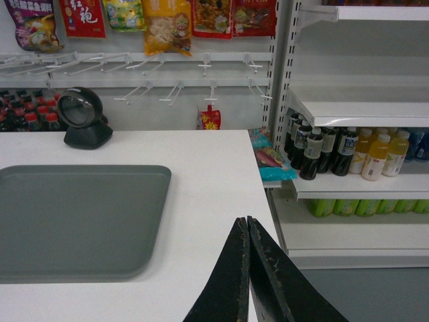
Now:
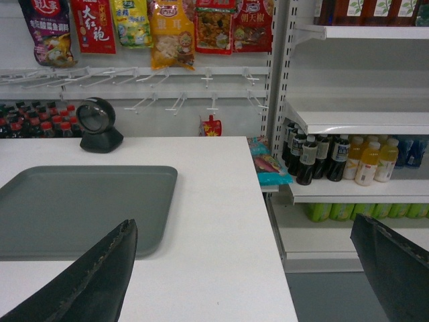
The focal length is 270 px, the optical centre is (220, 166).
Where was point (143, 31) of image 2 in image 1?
[135, 12]
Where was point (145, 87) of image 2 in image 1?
[138, 75]
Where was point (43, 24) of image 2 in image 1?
[23, 4]
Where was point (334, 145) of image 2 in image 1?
[341, 138]
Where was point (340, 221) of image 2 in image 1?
[344, 216]
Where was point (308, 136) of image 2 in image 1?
[313, 128]
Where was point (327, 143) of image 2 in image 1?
[333, 136]
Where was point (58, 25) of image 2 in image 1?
[40, 4]
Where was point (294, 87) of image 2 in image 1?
[299, 75]
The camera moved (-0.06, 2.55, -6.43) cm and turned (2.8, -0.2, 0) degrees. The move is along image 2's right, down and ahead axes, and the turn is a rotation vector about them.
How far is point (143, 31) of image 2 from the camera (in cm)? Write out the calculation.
Match in image 1: (135, 12)
Lens distortion: small
Corrected for the turn = (135, 12) rotated by (-2.8, 0.2, 0) degrees = (138, 29)
Disparity in x = 138 - 143 = -5 px, too small to triangulate
Estimated depth: about 99.2 cm
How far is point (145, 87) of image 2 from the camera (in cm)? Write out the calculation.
Match in image 1: (138, 75)
Lens distortion: small
Corrected for the turn = (138, 75) rotated by (-2.8, 0.2, 0) degrees = (140, 90)
Disparity in x = 140 - 145 = -5 px, too small to triangulate
Estimated depth: about 113.4 cm
